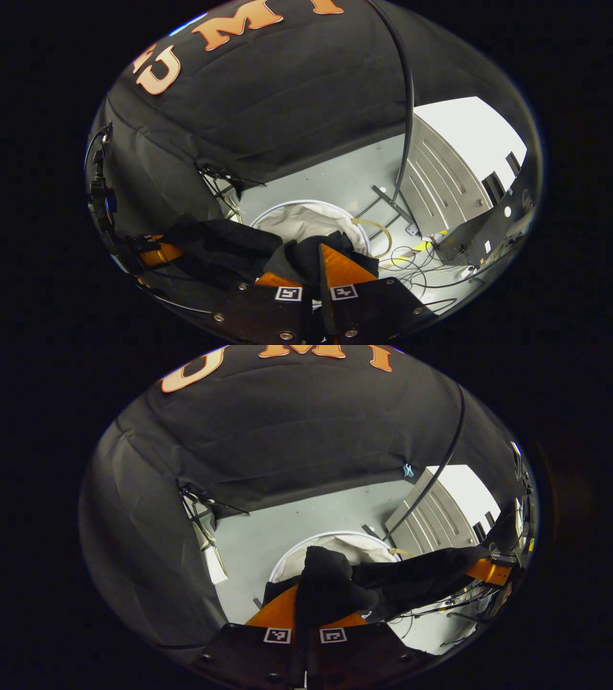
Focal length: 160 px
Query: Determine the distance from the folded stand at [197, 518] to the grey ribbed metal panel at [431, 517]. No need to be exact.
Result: about 52 inches
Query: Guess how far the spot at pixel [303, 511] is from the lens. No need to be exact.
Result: about 43 inches
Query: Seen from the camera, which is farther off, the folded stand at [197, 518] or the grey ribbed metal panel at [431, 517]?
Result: the folded stand
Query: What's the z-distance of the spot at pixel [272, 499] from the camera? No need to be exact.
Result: about 43 inches
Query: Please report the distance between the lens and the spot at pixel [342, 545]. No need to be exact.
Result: about 20 inches
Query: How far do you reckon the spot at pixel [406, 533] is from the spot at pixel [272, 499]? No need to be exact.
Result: about 36 inches
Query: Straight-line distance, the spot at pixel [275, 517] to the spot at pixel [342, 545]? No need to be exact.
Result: about 27 inches
